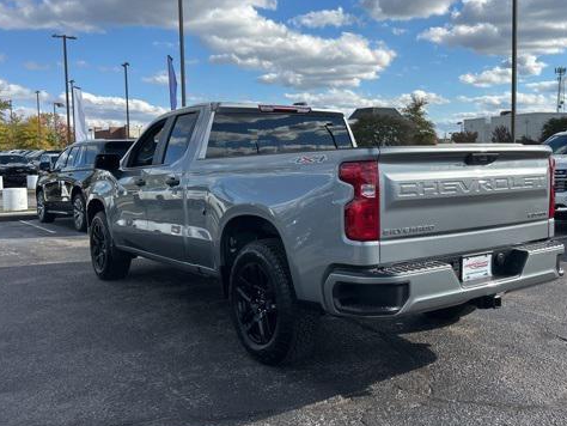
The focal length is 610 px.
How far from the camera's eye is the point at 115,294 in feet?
22.1

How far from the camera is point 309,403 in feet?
12.2

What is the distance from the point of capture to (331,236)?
3.64 meters

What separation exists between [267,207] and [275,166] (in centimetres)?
29

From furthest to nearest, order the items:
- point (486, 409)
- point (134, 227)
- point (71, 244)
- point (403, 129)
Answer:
point (403, 129)
point (71, 244)
point (134, 227)
point (486, 409)

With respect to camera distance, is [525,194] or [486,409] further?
[525,194]

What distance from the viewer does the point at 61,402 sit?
3.90 m

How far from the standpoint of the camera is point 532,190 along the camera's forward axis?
437 cm

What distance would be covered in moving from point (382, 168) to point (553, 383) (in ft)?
5.97

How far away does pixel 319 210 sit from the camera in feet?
12.2

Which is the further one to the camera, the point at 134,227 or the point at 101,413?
the point at 134,227

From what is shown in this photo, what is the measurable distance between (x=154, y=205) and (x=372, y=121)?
32584 millimetres

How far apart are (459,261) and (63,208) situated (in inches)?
430

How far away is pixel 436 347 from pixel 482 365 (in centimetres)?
46

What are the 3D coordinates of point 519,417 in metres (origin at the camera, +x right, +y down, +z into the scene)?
(1.34, 1.16, 3.43)

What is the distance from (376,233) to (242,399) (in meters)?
1.33

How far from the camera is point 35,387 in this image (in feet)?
13.7

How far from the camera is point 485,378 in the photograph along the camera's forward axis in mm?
3979

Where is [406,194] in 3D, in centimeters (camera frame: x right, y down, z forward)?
(74, -11, 360)

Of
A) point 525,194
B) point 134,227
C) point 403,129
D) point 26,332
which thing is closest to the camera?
point 525,194

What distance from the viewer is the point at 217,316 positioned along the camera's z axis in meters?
5.73

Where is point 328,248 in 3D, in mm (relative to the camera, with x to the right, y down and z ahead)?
(273, 213, 3672)

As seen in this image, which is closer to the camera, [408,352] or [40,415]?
[40,415]
